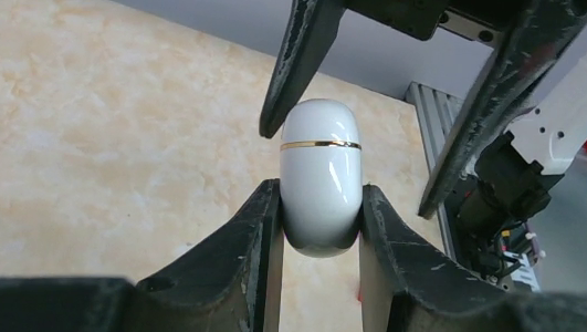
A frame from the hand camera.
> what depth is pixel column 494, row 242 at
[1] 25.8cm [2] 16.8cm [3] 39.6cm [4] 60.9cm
4
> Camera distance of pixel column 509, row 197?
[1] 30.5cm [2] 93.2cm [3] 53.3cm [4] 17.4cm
3
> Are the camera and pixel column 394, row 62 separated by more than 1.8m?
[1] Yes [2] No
2
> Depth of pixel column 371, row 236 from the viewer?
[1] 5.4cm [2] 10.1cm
2
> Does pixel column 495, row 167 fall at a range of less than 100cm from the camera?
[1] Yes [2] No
1
